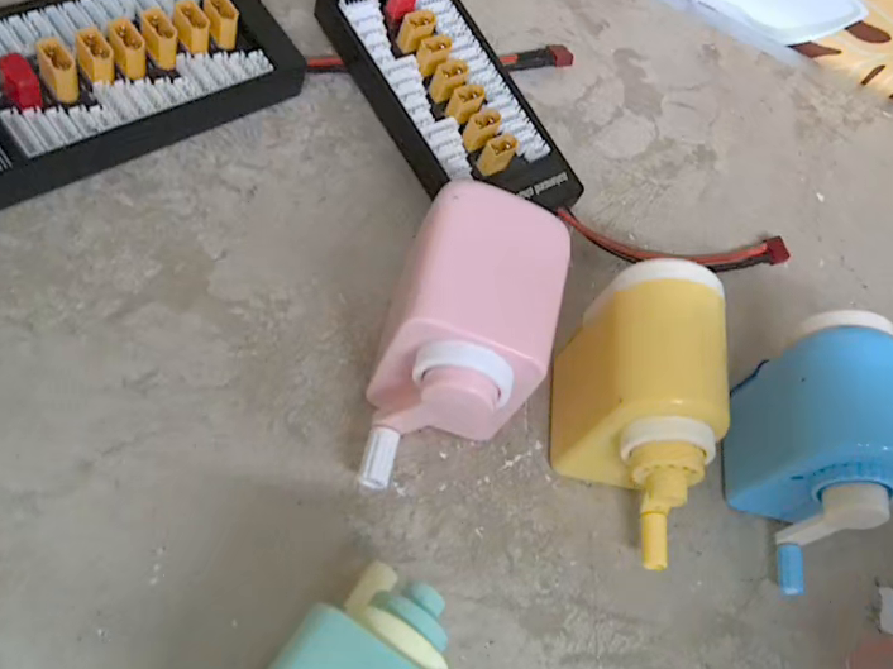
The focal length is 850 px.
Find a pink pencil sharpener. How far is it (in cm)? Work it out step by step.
Position in the image: (469, 329)
Endpoints: (386, 324), (545, 371)
Apparent size = √((545 - 386)² + (371 - 324)²) = 166 px
Physical size ≈ 5.6 cm
Depth = focal length · physical size / apparent size = 850 · 5.6 / 166 = 28.7 cm
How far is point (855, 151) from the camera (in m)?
0.546
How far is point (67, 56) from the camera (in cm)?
32.6
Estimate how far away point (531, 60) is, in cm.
45.6
